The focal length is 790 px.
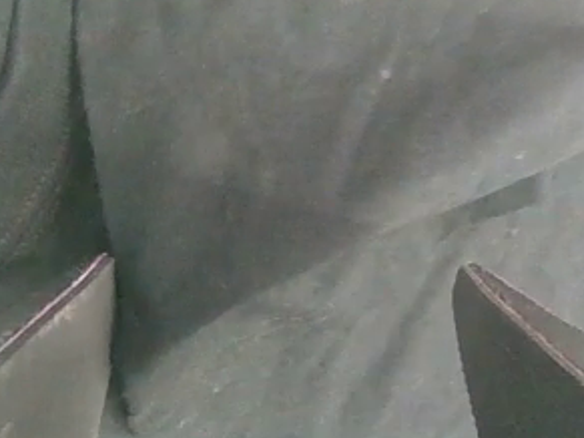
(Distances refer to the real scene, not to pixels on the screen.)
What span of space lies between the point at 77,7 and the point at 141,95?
0.023 meters

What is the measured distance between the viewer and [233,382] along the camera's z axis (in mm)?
214

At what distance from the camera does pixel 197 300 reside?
184 mm

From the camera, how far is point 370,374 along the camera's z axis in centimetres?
24.9

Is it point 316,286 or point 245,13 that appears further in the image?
point 316,286

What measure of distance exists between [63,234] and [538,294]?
192 millimetres

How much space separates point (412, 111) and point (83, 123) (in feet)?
0.291

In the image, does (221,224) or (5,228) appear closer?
(5,228)

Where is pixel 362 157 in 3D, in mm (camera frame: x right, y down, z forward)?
(18, -16, 200)

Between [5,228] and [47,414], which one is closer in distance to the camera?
[47,414]

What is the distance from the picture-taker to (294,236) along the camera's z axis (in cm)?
19.4

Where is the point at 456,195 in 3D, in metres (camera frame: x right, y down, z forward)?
(0.045, -0.006, 0.216)

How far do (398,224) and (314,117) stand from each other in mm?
41

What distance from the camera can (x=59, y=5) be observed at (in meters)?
0.141

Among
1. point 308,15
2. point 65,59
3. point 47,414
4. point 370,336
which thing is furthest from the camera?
point 370,336

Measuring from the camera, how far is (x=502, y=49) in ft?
0.709

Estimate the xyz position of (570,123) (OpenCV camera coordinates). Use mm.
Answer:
(82, -28, 230)

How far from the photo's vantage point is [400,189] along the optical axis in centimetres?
20.4

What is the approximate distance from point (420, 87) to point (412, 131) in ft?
0.038

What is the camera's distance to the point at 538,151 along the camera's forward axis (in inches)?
8.97

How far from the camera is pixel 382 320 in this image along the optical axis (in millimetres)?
241

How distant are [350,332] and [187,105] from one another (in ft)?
0.318

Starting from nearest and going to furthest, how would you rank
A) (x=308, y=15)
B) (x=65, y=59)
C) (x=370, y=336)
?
(x=65, y=59), (x=308, y=15), (x=370, y=336)
